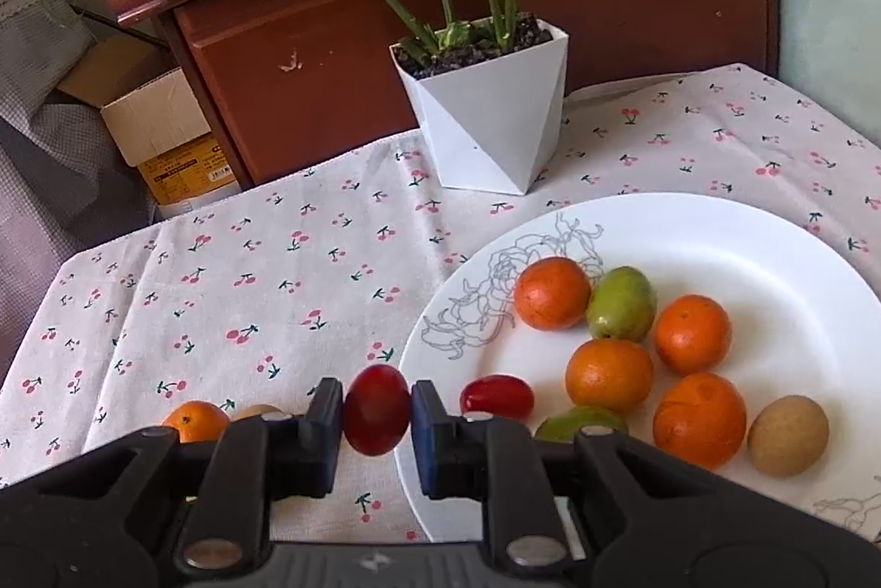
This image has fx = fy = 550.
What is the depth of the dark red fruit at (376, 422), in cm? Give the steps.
Real size ~ 2.3 cm
Edge pixels: (374, 455), (380, 364)
Apparent size = sqrt((380 - 374)**2 + (455 - 364)**2) = 91 px
Depth = focal length * real size / apparent size = 550 * 2.3 / 91 = 13.9 cm
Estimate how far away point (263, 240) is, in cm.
34.0
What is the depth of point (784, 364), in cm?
16.3
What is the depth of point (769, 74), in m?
0.350
